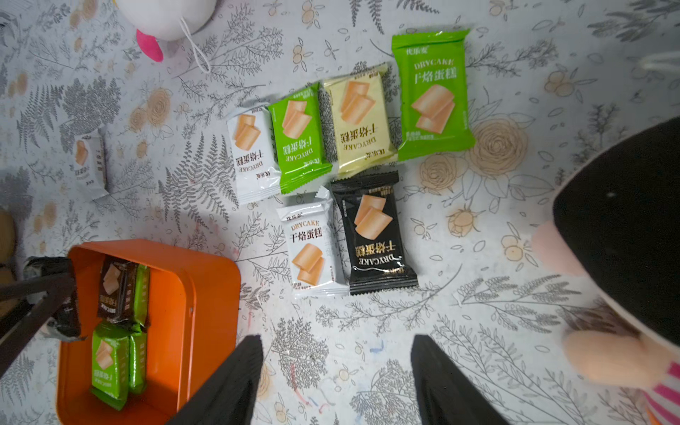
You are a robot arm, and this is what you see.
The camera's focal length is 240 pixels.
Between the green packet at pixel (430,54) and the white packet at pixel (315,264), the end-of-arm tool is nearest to the white packet.
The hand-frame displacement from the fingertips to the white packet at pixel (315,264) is 1.9 cm to the left, 3.9 cm down and 9.9 cm forward.
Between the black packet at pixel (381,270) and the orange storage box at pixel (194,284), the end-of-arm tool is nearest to the black packet.
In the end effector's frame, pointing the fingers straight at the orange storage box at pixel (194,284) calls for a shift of 12.0 cm to the left and 5.1 cm down.
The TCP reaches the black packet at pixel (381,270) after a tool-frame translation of 3.3 cm to the right, 3.1 cm down and 8.3 cm forward.
